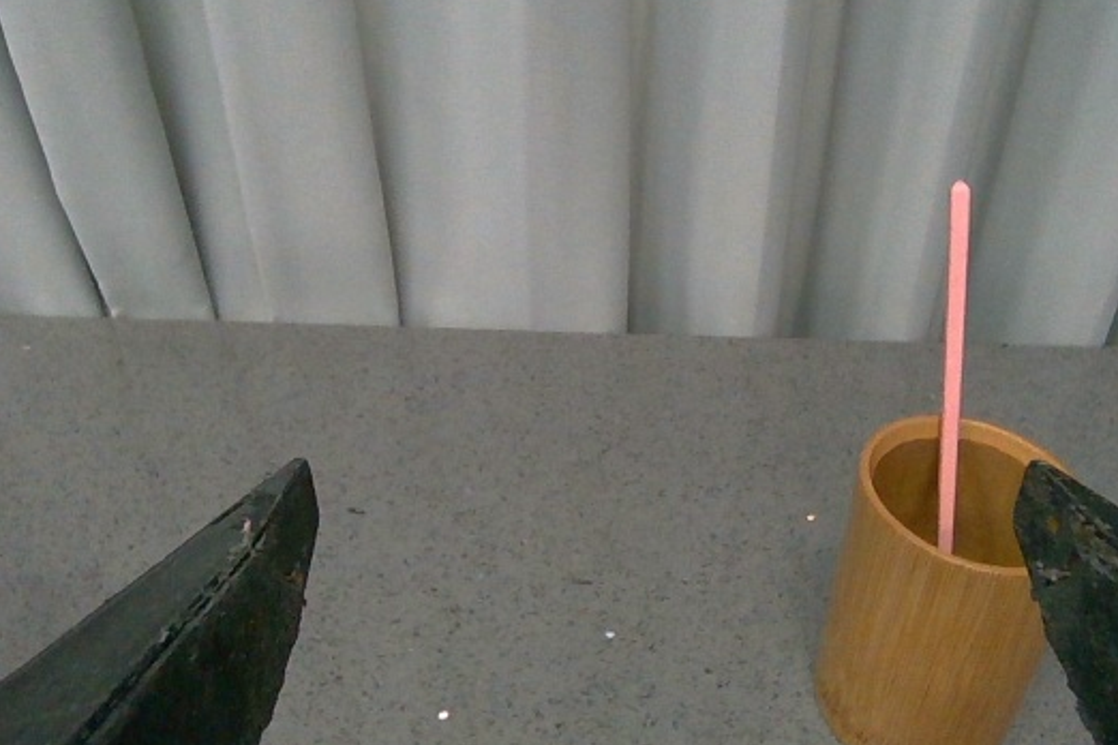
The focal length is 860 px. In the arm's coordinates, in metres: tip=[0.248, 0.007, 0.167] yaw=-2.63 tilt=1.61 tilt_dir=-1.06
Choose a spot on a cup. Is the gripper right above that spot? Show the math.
Cup: pixel (932, 645)
Spot straight below the gripper: below the image
Offset right in the image ≈ 0.113 m
Offset up in the image ≈ 0.132 m
Image right, in the arm's axes = (cos(yaw), sin(yaw)) = (cos(-2.63), sin(-2.63)) = (-0.872, -0.490)
Image up, in the arm's axes = (-sin(yaw), cos(yaw)) = (0.490, -0.872)
Move = offset right × image right + offset up × image up = 0.113 × (-0.872, -0.490) + 0.132 × (0.490, -0.872) = (-0.034, -0.170) m
Goal = tip + move = (0.248, 0.007) + (-0.034, -0.170) = (0.214, -0.163) m
Length of the move = √((-0.034)² + (-0.170)²) = 0.173 m
Lined up (within 0.02 m)? 0.173 ≥ 0.02, so no
